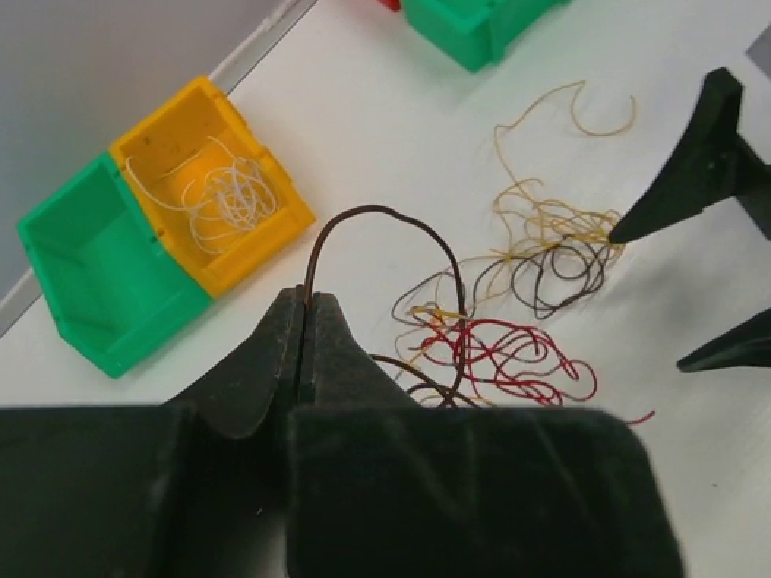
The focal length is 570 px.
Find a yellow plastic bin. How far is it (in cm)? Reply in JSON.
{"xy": [173, 152], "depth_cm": 60.0}
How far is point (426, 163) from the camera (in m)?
0.54
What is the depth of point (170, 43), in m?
0.61
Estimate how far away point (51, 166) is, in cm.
59.6
